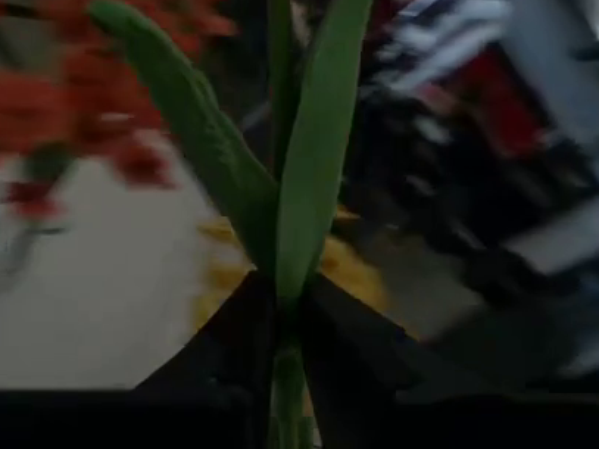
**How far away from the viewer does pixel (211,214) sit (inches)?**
30.1 inches

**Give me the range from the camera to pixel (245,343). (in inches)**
2.8 inches

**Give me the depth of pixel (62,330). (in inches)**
17.3 inches

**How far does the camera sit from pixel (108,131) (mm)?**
221 millimeters

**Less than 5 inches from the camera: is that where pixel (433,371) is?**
yes

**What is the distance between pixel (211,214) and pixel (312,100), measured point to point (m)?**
0.682 meters

